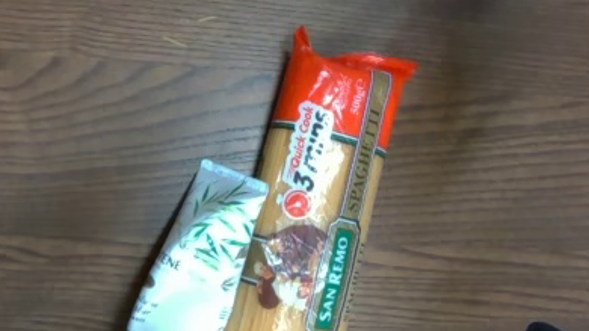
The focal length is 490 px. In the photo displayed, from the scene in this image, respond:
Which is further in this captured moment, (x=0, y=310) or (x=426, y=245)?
(x=426, y=245)

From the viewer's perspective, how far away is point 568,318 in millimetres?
399

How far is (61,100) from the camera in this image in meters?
0.316

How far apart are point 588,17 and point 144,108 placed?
36.6 cm

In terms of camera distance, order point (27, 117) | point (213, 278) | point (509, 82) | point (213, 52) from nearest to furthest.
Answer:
1. point (213, 278)
2. point (27, 117)
3. point (213, 52)
4. point (509, 82)

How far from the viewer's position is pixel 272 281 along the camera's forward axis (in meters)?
0.310

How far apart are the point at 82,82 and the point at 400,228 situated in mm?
249

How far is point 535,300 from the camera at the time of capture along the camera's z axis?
1.288 feet

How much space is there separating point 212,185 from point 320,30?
0.139 metres

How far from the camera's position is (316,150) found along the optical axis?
1.046ft

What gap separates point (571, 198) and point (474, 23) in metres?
0.159

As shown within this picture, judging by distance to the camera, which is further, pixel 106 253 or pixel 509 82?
pixel 509 82

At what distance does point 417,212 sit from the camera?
1.227 feet

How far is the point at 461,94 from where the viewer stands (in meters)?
0.391

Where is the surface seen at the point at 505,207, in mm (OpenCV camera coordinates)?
(161, 33, 393)

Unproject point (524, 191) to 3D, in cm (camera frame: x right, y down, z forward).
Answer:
(17.8, 2.0, 39.8)

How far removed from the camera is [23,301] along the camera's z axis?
30.0cm

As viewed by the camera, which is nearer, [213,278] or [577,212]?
[213,278]

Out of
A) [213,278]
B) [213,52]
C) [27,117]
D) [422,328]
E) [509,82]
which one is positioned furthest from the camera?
[509,82]

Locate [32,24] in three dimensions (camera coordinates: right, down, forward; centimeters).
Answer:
(-17.6, -9.5, 31.6)

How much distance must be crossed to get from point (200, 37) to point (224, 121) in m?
0.062

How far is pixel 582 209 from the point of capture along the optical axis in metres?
0.410

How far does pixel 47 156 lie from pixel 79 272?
8.0cm
